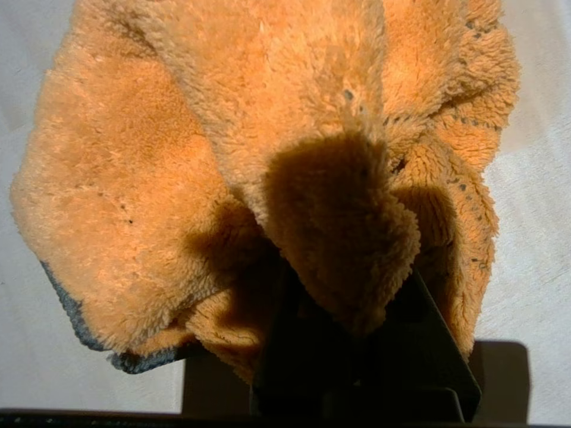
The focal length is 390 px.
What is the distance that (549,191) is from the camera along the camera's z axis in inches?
5.68

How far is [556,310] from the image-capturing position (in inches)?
5.64

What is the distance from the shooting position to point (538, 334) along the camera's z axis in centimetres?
14.4

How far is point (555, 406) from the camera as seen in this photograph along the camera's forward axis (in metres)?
0.14

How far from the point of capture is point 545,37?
145 mm

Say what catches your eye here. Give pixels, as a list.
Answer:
- cloth (259, 166)

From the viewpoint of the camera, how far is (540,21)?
14.7cm

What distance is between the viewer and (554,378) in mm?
142

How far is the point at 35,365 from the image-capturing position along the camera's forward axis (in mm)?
161
